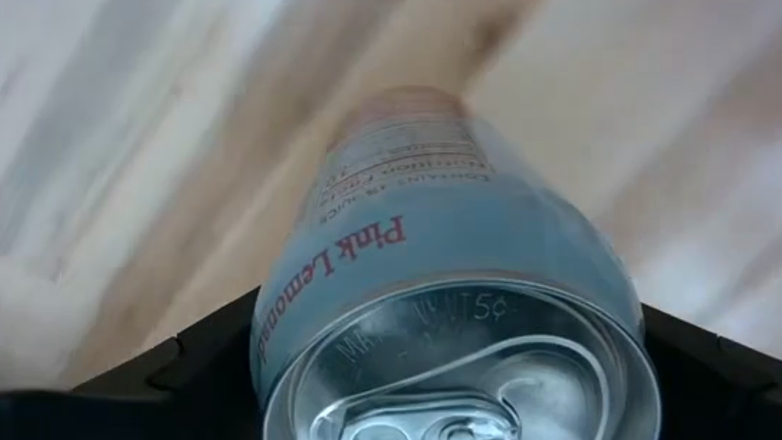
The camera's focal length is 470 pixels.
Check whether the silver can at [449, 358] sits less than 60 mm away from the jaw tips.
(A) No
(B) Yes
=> B
